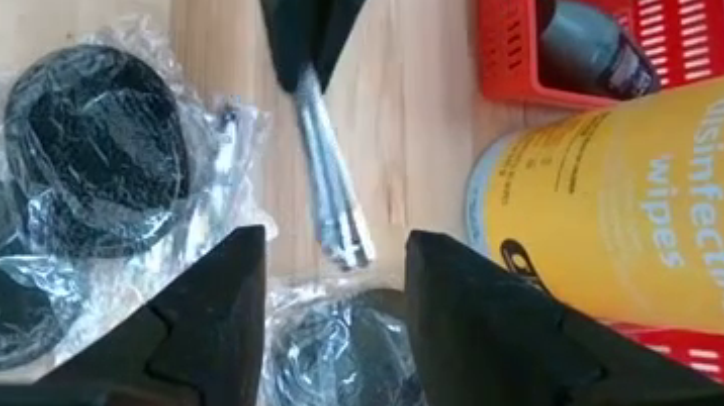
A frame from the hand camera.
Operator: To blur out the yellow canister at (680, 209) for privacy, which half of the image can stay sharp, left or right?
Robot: left
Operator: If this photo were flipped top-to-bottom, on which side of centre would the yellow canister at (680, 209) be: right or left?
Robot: right
